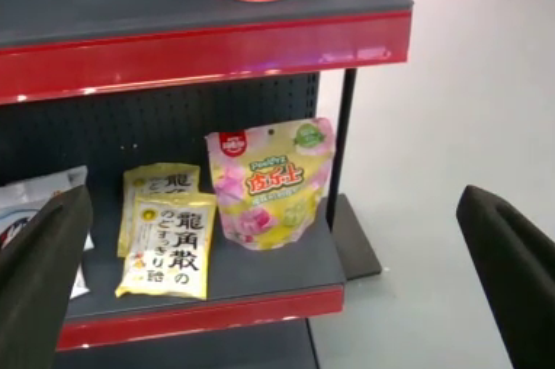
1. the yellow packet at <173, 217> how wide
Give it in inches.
Approx. 4.7 in
